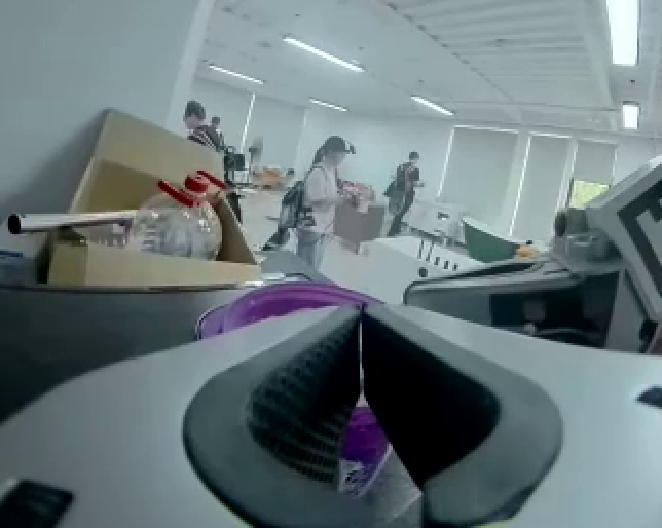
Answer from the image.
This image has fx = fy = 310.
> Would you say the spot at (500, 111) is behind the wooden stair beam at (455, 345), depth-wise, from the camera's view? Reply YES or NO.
Wooden stair beam not found.
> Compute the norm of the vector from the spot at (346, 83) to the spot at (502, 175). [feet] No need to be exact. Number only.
9
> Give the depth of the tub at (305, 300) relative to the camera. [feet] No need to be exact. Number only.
1
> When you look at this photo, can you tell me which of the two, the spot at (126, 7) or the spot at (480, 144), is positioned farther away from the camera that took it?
spot at (480, 144)
